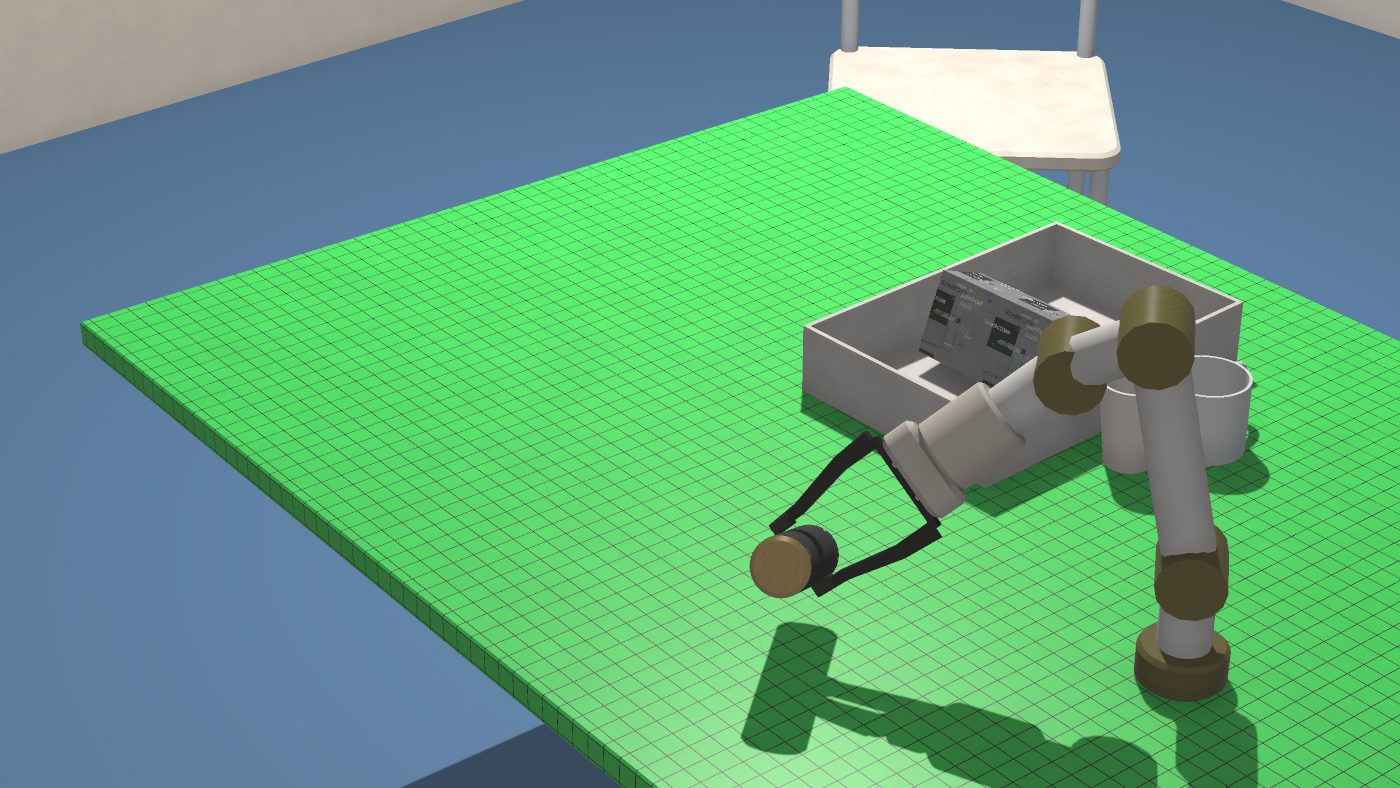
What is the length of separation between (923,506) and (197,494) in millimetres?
1918

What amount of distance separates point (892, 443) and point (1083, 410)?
6.45 inches

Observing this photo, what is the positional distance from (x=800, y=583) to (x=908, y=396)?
1.391ft

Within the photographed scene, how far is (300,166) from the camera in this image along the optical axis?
493.1 centimetres

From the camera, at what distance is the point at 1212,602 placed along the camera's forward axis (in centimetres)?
215.5

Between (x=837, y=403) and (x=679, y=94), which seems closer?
(x=837, y=403)

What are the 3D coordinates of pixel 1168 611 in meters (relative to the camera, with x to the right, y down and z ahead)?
(0.391, 0.181, 2.167)

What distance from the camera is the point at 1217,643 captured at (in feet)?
7.28

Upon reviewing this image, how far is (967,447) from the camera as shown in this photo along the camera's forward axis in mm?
2178

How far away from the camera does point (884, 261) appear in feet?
9.67

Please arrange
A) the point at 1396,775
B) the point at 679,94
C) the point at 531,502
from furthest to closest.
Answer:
the point at 679,94, the point at 531,502, the point at 1396,775

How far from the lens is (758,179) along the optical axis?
3145mm

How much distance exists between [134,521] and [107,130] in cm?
148.7

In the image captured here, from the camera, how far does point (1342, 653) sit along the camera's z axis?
89.22 inches

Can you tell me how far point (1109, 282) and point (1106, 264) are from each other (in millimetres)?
20

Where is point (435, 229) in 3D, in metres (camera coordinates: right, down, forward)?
(-0.307, -0.191, 3.022)

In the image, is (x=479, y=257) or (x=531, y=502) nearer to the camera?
(x=531, y=502)

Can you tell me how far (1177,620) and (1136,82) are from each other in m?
3.25

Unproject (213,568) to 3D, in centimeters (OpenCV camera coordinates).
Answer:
(-69.3, 24.8, 370.2)

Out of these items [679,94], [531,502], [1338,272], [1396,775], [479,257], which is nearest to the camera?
[1396,775]

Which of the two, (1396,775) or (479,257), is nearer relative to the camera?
(1396,775)

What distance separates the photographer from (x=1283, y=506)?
2.48 m

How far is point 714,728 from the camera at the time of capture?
7.124ft
